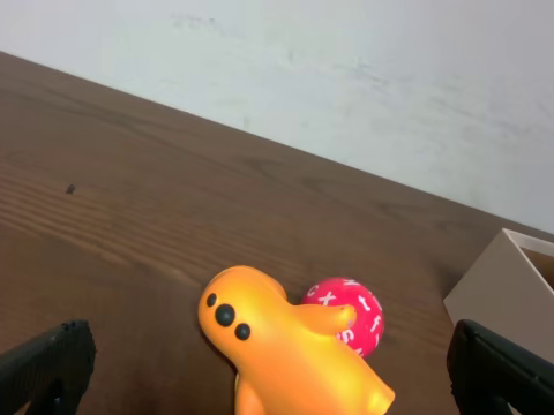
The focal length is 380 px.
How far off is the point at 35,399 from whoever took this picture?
7.8 cm

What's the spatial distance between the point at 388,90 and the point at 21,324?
51.7 cm

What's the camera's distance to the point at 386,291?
38.9 cm

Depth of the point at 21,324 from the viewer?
23.7 cm

